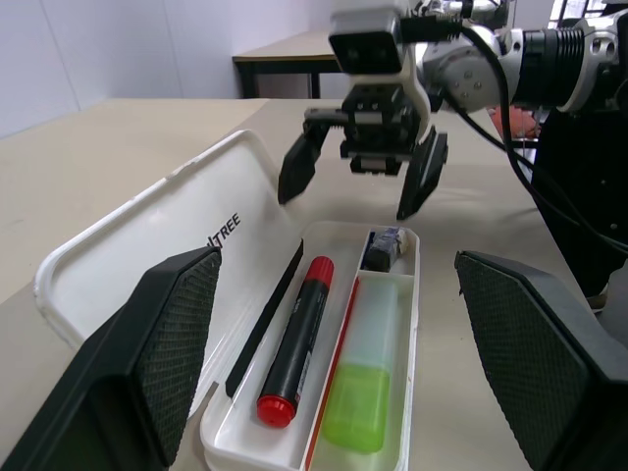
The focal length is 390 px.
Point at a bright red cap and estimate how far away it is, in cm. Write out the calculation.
Pixel: (276, 411)
Endpoints: (257, 411), (294, 411)
Apparent size = 294 - 257 = 37 px
Actual size: about 1.7 cm
Distance from the camera = focal length * actual size / apparent size = 390 * 1.7 / 37 = 17.9 cm
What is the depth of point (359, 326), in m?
0.229
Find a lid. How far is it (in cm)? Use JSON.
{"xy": [217, 200], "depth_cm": 22.2}
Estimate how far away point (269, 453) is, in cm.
16.8
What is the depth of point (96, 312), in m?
0.145
